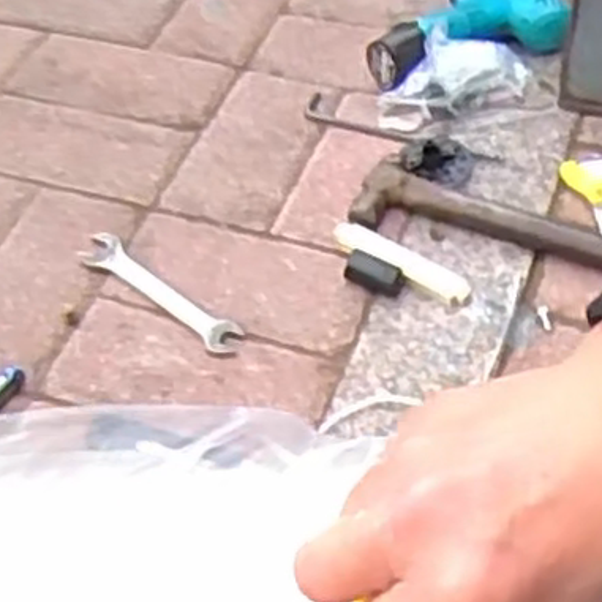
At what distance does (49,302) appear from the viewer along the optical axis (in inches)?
30.92

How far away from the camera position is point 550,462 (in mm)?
288

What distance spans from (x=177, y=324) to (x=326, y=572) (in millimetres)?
482

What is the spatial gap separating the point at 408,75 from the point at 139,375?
362 mm

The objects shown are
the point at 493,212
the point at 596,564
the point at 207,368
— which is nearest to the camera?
the point at 596,564

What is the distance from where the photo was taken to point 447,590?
271mm

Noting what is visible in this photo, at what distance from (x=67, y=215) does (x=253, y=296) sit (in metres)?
0.17

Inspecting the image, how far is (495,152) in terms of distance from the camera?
90.5 centimetres

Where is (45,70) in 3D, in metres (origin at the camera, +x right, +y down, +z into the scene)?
(-0.229, -0.206, 0.964)

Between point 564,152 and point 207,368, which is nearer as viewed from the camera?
point 207,368

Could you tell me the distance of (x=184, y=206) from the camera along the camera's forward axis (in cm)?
85.3

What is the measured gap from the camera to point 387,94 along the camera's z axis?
3.040 ft

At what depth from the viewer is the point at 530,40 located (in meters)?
0.98

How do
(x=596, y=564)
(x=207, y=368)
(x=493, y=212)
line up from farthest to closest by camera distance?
(x=493, y=212), (x=207, y=368), (x=596, y=564)

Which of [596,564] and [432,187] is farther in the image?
[432,187]

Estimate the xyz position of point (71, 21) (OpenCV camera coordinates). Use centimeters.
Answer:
(-21.6, -26.2, 101.8)

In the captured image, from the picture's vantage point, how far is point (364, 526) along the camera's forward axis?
11.56 inches

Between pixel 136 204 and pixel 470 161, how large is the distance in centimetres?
27.2

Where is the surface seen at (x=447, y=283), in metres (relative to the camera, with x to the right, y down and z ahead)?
(0.107, -0.012, 0.794)

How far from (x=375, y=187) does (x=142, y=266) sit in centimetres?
18.9

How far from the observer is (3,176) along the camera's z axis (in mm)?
869

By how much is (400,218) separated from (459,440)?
0.55 meters
